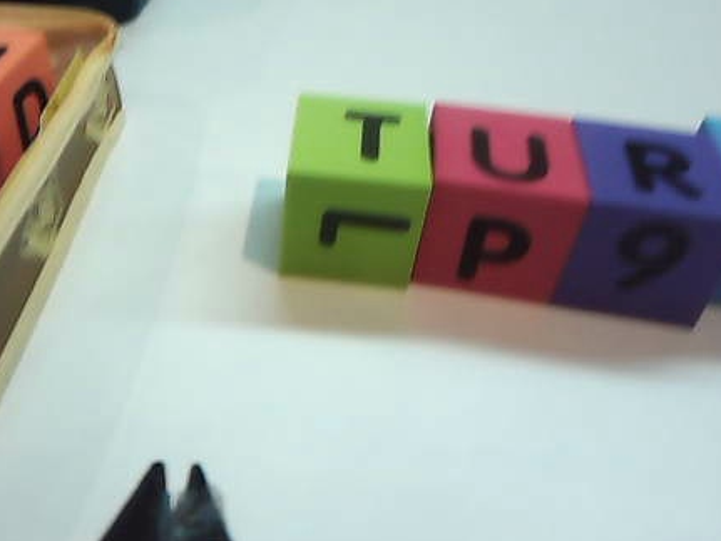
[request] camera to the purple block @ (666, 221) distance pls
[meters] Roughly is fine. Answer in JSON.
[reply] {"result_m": 0.25}
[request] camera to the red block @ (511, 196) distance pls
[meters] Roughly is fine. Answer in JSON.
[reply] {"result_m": 0.25}
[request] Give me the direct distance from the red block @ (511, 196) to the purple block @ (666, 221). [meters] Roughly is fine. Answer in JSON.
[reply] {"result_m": 0.05}
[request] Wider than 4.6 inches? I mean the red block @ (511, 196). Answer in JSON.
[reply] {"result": false}
